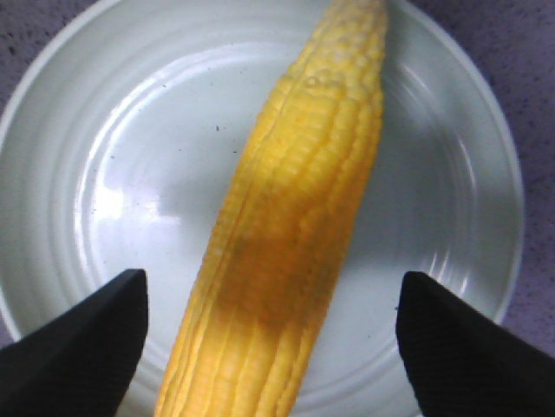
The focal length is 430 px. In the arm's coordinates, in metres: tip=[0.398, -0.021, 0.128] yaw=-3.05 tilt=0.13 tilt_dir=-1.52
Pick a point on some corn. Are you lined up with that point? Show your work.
Corn: at (257, 308)
Spot straight below the gripper: (277, 283)
Offset right in the image: about -0.006 m
Offset up in the image: about -0.008 m
Image right, in the arm's axes = (cos(yaw), sin(yaw)) = (cos(-3.05), sin(-3.05)) = (-0.996, -0.091)
Image up, in the arm's axes = (-sin(yaw), cos(yaw)) = (0.091, -0.996)
Move = offset right * image right + offset up * image up = -0.006 * (-0.996, -0.091) + (-0.008) * (0.091, -0.996) = (0.005, 0.009) m
New position = tip + move = (0.398, -0.021) + (0.005, 0.009) = (0.403, -0.012) m
Distance to move = sqrt(0.005^2 + 0.009^2) = 0.010 m
Lined up (within 0.02 m)? 0.010 < 0.02, so yes
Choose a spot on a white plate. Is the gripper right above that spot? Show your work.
White plate: at (127, 122)
Spot straight below the gripper: (277, 283)
Offset right in the image: about -0.059 m
Offset up in the image: about 0.043 m
Image right, in the arm's axes = (cos(yaw), sin(yaw)) = (cos(-3.05), sin(-3.05)) = (-0.996, -0.091)
Image up, in the arm's axes = (-sin(yaw), cos(yaw)) = (0.091, -0.996)
Move = offset right * image right + offset up * image up = -0.059 * (-0.996, -0.091) + 0.043 * (0.091, -0.996) = (0.063, -0.037) m
New position = tip + move = (0.398, -0.021) + (0.063, -0.037) = (0.461, -0.058) m
Distance to move = sqrt(0.063^2 + (-0.037)^2) = 0.073 m
Lined up (within 0.02 m)? 0.073 >= 0.02, so no
